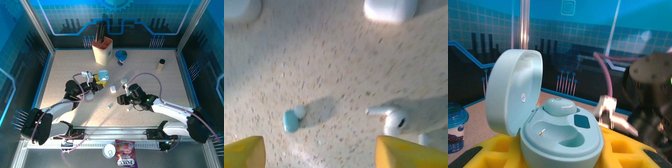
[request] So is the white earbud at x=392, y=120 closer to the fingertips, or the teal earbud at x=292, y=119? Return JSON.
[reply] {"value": "white earbud"}
